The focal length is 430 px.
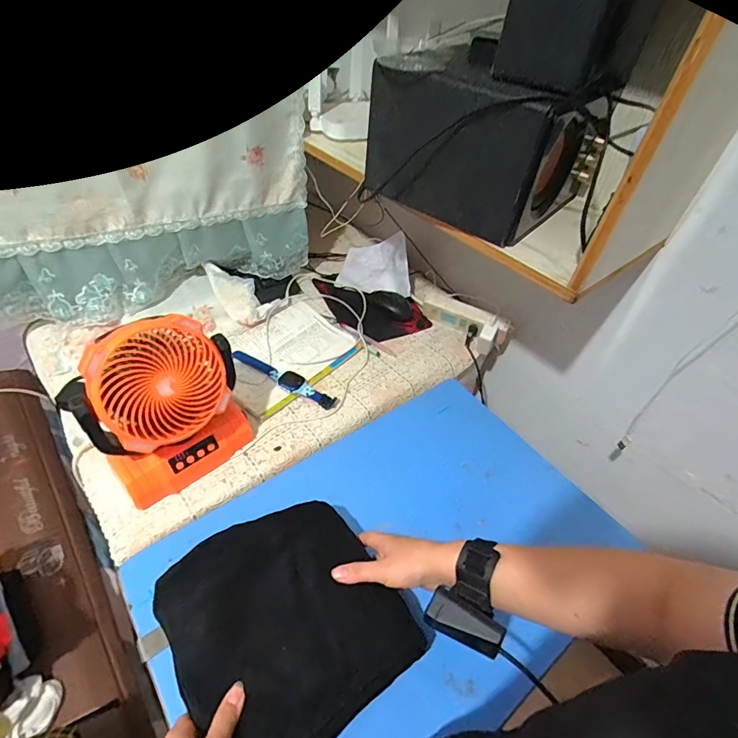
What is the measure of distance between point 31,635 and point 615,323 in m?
1.22

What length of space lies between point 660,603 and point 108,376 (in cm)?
57.4

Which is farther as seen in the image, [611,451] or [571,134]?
[611,451]

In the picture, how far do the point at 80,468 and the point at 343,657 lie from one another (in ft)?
1.64

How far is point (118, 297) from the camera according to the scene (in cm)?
80.4

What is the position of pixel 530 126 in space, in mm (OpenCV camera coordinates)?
(179, -268, 471)

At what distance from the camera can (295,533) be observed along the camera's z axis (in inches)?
19.07

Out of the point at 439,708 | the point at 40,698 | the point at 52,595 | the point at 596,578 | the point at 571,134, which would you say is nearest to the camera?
the point at 596,578

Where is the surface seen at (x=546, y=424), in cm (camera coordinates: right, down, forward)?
(42.3, 13.2, 101.6)

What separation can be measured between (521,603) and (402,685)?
0.20 meters

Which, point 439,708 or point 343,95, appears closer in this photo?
point 439,708

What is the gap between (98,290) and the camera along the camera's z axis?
0.78 metres

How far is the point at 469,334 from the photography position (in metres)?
0.93

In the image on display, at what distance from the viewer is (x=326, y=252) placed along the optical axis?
1.13m

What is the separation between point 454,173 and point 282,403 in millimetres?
459

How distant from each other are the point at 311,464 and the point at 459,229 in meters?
0.43

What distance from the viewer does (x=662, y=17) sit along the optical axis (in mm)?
550

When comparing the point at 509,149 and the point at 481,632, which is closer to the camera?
the point at 481,632

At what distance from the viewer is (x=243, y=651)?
1.381 ft

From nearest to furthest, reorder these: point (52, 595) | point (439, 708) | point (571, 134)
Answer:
1. point (439, 708)
2. point (571, 134)
3. point (52, 595)

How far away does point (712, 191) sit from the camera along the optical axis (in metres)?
0.72

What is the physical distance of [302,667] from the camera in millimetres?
406

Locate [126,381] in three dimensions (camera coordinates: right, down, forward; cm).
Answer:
(-28.8, 1.5, 50.5)
